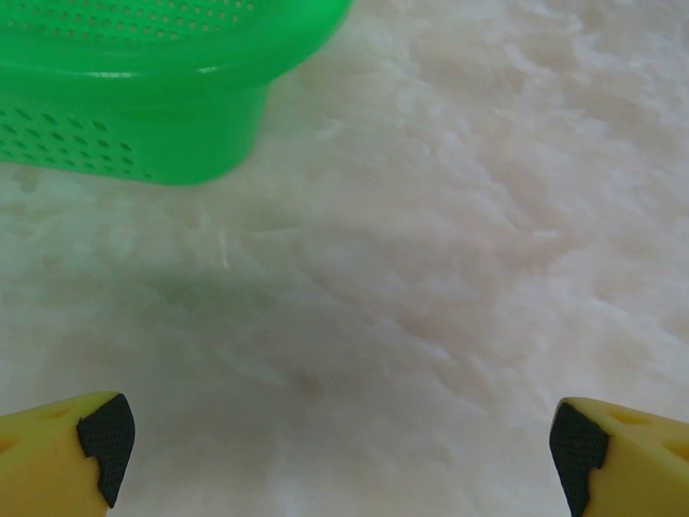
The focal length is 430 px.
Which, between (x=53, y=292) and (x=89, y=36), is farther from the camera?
(x=89, y=36)

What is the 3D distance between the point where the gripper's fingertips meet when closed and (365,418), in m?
0.07

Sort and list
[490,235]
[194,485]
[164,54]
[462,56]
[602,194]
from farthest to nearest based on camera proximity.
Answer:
[462,56] > [602,194] > [490,235] > [194,485] > [164,54]

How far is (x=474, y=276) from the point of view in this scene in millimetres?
191

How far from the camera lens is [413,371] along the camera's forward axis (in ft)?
0.56

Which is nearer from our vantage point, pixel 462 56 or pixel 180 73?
pixel 180 73

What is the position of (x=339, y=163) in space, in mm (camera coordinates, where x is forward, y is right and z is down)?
(205, 1, -48)

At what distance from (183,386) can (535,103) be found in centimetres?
23.6

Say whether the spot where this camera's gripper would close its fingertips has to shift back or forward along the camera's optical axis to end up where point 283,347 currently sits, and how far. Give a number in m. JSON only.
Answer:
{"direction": "forward", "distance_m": 0.072}

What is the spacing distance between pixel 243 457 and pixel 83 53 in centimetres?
12.9

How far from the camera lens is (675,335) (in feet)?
0.64

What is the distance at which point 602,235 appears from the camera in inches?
8.31

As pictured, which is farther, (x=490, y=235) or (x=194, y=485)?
(x=490, y=235)

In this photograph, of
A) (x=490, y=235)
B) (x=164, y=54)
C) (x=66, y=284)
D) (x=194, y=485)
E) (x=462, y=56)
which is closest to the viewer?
(x=164, y=54)

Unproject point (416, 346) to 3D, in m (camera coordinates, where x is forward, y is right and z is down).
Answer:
(0.173, 0.032, 0.034)

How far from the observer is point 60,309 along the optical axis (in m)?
0.16

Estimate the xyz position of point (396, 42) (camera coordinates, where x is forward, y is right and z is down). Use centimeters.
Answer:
(24.7, 3.5, -12.9)

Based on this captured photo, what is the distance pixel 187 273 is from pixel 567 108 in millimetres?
229

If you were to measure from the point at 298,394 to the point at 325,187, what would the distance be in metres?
0.09

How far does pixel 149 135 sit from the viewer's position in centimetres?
13.2

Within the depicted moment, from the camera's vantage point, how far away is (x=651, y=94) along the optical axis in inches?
10.30

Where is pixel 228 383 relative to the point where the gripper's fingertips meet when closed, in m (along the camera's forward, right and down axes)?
(0.063, -0.041, 0.011)

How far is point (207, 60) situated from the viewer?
0.305 ft

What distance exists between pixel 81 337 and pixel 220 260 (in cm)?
5.8

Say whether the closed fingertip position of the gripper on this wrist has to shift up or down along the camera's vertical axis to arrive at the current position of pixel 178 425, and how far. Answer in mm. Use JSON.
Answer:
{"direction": "down", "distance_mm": 24}

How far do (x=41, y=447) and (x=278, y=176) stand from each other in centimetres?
14.8

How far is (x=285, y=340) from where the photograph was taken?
167mm
